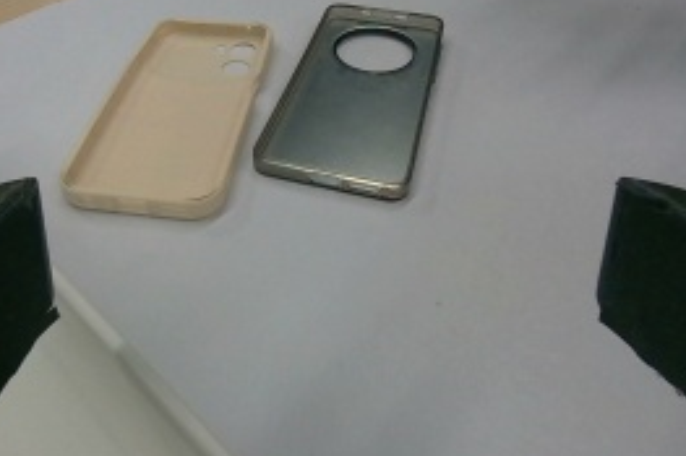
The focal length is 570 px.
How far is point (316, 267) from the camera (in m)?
0.242
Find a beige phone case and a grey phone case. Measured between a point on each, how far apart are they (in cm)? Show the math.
Beige phone case: at (149, 162), depth ≈ 29.2 cm
Grey phone case: at (337, 139), depth ≈ 30.6 cm
Difference in the image plane ≈ 9.9 cm
Depth difference = 30.6 - 29.2 = 1.4 cm
Total distance = sqrt(difference in the image plane^2 + depth difference^2) = sqrt(9.9^2 + 1.4^2) = 10.0 cm
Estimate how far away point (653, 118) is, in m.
0.317
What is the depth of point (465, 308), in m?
0.226
